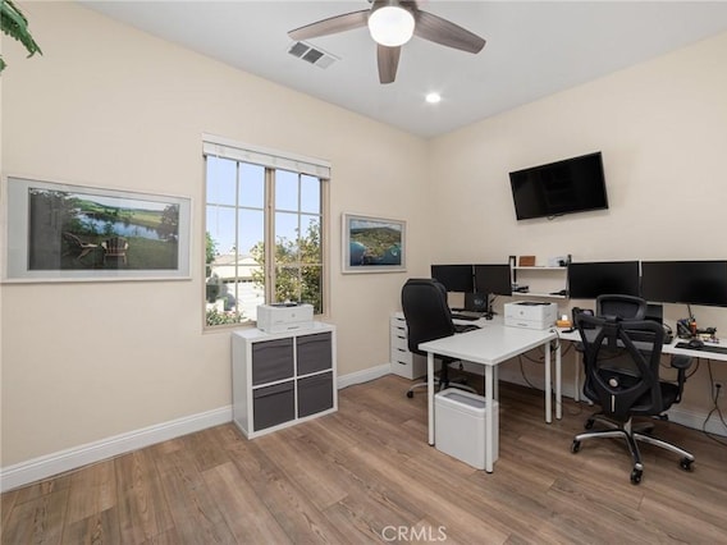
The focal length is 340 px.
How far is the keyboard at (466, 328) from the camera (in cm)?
331.0
